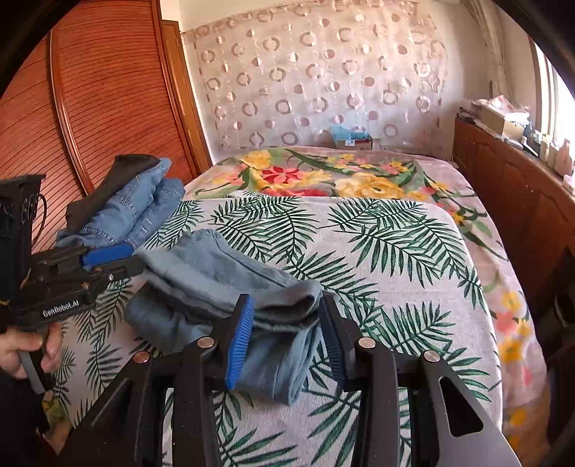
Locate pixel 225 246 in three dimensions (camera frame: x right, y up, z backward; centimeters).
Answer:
(-7.6, -0.1, -27.7)

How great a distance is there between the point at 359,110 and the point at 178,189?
1.74 m

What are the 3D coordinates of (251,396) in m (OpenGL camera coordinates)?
(-0.027, -0.121, -0.149)

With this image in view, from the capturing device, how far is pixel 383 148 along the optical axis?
1.66 metres

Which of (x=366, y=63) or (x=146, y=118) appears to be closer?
(x=146, y=118)

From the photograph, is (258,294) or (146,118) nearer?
(258,294)

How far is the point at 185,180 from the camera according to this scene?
3.916 feet

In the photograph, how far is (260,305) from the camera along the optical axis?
177mm

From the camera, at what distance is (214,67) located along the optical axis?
4.887ft

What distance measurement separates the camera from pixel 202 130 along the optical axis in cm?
195.8

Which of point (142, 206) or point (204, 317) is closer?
point (204, 317)

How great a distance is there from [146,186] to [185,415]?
406 mm

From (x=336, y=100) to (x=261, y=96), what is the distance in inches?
25.69

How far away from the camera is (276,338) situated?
0.17 metres

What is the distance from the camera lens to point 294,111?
1.68m

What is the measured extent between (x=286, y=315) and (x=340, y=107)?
191.6 cm

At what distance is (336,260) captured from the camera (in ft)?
0.82
